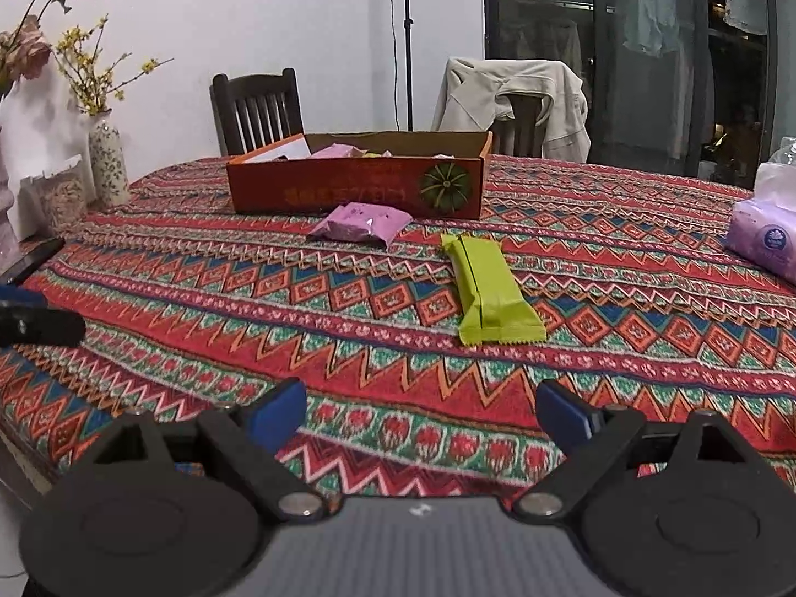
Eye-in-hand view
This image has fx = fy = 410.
> Would the green snack bar need a longer hook than the pink snack packet at (361, 223) to pull it in to the camera?
no
> Rotate this picture by 180°. Which side is the green snack bar on relative to the pink snack packet at (361, 223), left or right?
left
> If the column index for the pink snack packet at (361, 223) were accidentally copied from the green snack bar, would it be too small or too large, with columns numbered left to right?
too large
